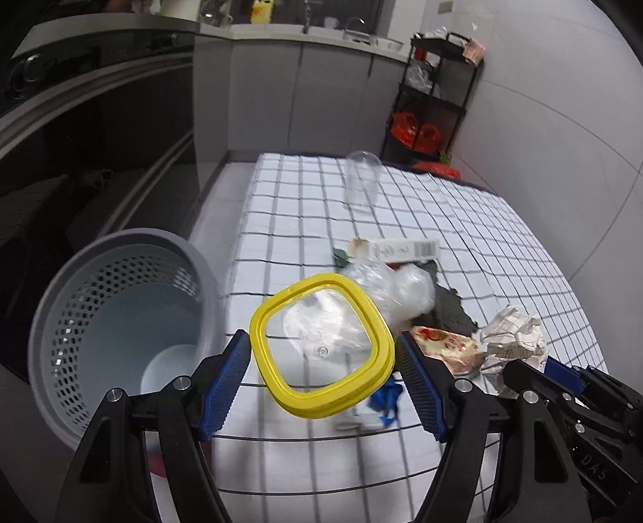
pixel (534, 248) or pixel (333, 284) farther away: Pixel (534, 248).
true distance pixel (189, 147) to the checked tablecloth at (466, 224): 34.6 inches.
